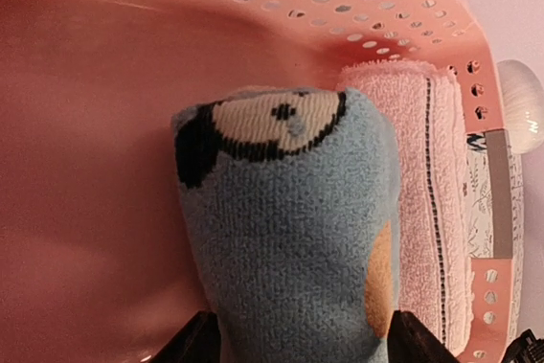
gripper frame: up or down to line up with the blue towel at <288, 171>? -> In the gripper's own frame, pointing straight at the blue towel at <288, 171> requires the gripper to move up.
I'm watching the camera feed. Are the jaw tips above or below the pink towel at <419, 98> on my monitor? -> In the shot, the jaw tips are below the pink towel at <419, 98>.
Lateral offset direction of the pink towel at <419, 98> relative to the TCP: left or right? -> Right, no doubt.
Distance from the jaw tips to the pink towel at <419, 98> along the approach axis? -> Approximately 8.5 centimetres.
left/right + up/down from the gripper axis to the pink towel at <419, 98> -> Go 5.5 centimetres to the right and 5.2 centimetres up.
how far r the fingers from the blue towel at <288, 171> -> About 5.2 centimetres.
